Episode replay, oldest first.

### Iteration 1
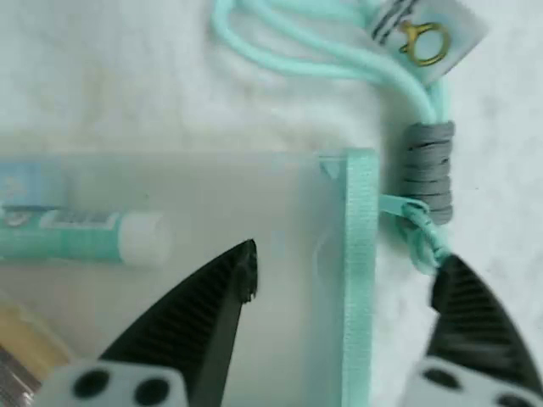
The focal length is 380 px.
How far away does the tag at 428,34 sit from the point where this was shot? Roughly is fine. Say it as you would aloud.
One hundred sixty-one millimetres.

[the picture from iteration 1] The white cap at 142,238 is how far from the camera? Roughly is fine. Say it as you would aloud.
One hundred sixty-six millimetres.


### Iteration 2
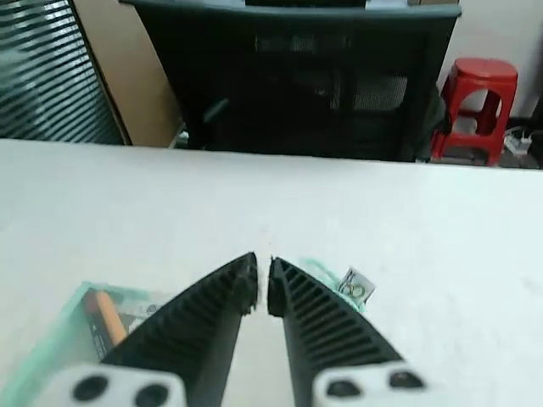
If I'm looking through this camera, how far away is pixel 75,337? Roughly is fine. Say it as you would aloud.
Three hundred six millimetres.

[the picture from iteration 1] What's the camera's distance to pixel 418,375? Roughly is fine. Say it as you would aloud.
Seventy-seven millimetres.

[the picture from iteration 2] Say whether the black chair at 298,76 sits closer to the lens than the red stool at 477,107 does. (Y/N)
Y.


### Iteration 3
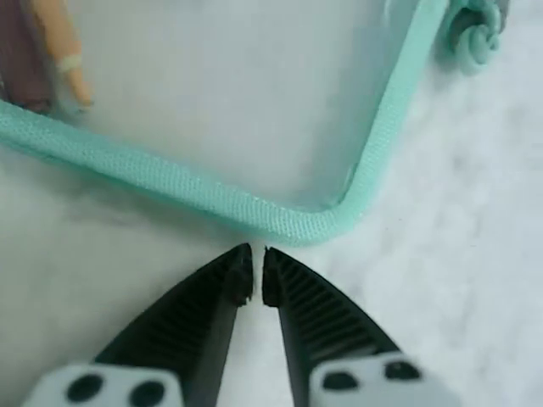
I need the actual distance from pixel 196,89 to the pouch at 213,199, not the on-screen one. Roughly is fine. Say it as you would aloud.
Forty-nine millimetres.

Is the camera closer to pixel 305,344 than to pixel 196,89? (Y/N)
Y.

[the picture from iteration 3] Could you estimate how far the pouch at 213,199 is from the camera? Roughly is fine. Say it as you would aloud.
One hundred thirty-seven millimetres.

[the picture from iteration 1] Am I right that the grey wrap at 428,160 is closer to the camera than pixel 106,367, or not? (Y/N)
N.

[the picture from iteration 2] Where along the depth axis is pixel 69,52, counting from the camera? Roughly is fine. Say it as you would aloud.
One thousand one hundred eighteen millimetres.

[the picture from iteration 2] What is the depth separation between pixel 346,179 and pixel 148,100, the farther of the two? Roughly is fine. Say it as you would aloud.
One thousand ten millimetres.

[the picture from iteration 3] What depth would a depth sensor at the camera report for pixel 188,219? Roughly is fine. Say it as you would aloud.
One hundred fifty-one millimetres.

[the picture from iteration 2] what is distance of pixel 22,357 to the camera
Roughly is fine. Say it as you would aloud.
Three hundred four millimetres.

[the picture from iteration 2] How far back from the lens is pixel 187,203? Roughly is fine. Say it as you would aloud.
Four hundred fifty-nine millimetres.

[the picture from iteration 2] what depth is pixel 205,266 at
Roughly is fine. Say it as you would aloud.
Three hundred seventy-six millimetres.

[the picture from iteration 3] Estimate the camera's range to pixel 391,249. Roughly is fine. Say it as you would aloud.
One hundred seventy-three millimetres.

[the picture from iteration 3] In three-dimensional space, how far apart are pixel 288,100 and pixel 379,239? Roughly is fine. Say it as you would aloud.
Seventy-four millimetres.

